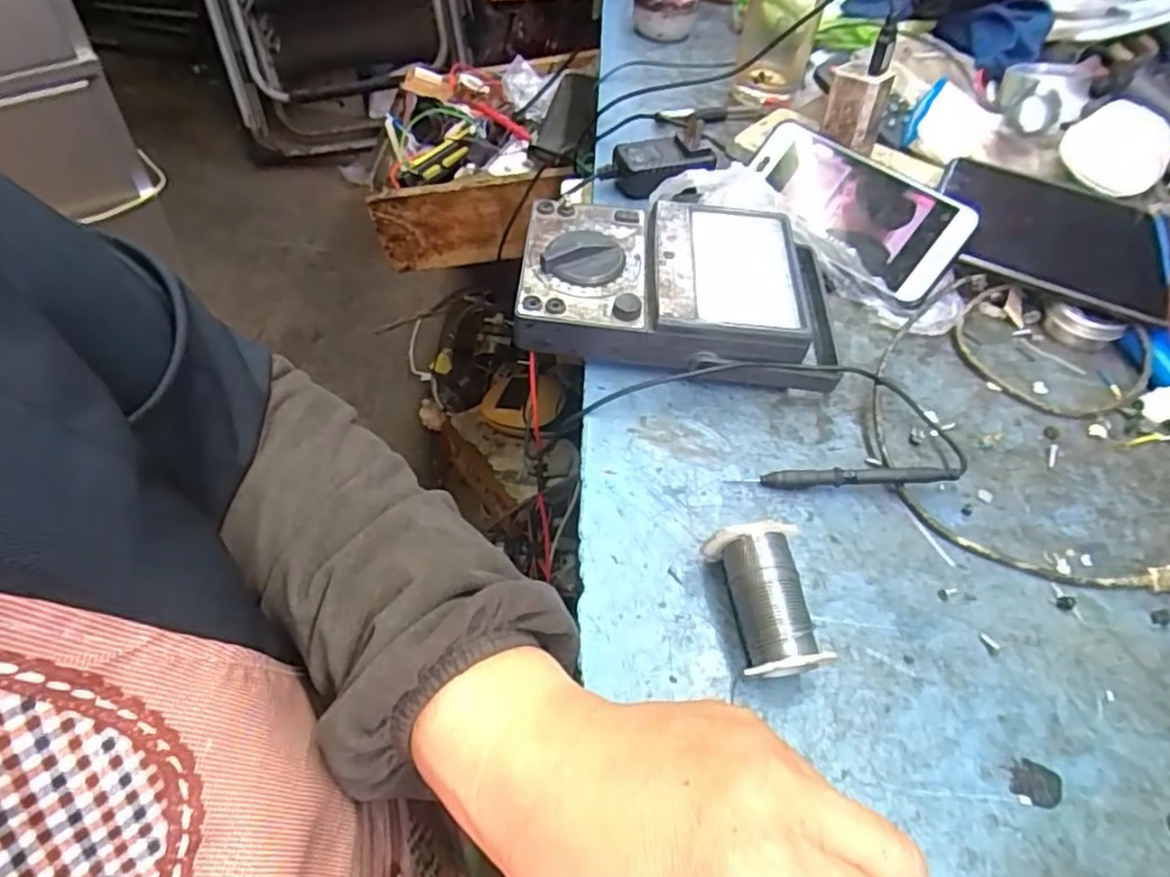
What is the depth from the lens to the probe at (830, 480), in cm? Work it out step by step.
Edge pixels: (725, 481), (965, 471)
Physical span across the view ≈ 12.7 cm
Span in the image = √((965 − 725)² + (481 − 471)²) = 240 px
Focal length ≈ 690 px
Distance from the camera = focal length × physical span ÷ span in the image = 690 × 12.7 ÷ 240 = 36.5 cm
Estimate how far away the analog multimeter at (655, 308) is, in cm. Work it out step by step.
Edge pixels: (519, 273), (826, 308)
Physical span across the view ≈ 18.9 cm
Span in the image = √((826 − 519)² + (308 − 273)²) = 309 px
Distance from the camera = focal length × physical span ÷ span in the image = 690 × 18.9 ÷ 309 = 42.2 cm
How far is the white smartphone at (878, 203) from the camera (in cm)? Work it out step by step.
Edge pixels: (762, 143), (950, 267)
Physical span across the view ≈ 15.2 cm
Span in the image = √((950 − 762)² + (267 − 143)²) = 225 px
Distance from the camera = focal length × physical span ÷ span in the image = 690 × 15.2 ÷ 225 = 46.6 cm
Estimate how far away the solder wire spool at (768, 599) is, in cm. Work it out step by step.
Edge pixels: (742, 524), (790, 674)
Physical span across the view ≈ 6.9 cm
Span in the image = √((790 − 742)² + (674 − 524)²) = 157 px
Distance from the camera = focal length × physical span ÷ span in the image = 690 × 6.9 ÷ 157 = 30.3 cm
